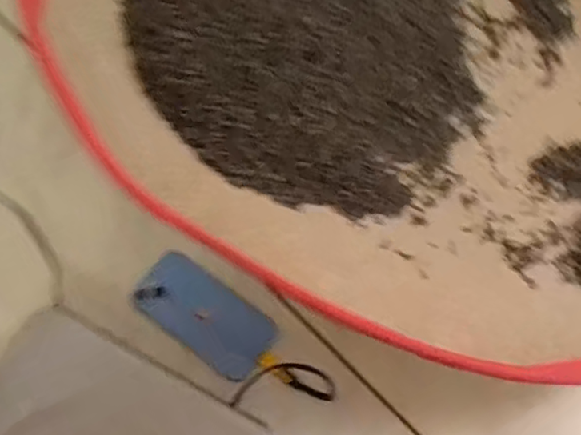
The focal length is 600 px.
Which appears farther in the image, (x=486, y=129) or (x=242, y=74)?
(x=486, y=129)

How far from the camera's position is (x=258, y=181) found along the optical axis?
63.9 cm

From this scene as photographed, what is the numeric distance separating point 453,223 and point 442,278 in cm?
7.4

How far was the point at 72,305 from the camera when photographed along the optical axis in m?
0.595

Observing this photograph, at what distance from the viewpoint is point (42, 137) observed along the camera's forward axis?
665 millimetres

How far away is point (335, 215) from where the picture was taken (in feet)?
2.112

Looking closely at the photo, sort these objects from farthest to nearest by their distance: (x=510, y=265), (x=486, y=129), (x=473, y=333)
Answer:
(x=486, y=129) > (x=510, y=265) > (x=473, y=333)

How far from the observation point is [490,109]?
28.59 inches

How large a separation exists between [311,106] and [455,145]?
179mm

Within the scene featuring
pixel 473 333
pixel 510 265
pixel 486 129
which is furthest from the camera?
pixel 486 129

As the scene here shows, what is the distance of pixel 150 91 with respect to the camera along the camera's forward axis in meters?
0.652

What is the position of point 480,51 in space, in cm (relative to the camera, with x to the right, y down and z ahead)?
(23.9, -20.9, 75.7)

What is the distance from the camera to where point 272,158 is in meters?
0.644

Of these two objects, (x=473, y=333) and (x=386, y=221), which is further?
(x=386, y=221)

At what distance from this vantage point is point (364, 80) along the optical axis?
0.695 meters

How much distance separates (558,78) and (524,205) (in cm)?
18.5

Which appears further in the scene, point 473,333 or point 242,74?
point 242,74

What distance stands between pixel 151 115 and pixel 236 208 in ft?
0.454

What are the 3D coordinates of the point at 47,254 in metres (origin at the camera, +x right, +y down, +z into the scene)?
(-0.242, 0.037, 0.601)

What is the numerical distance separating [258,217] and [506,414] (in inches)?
12.29

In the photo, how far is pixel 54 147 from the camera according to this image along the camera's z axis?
2.141 ft

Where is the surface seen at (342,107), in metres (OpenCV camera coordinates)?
(0.058, -0.124, 0.677)

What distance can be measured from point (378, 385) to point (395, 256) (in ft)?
0.432
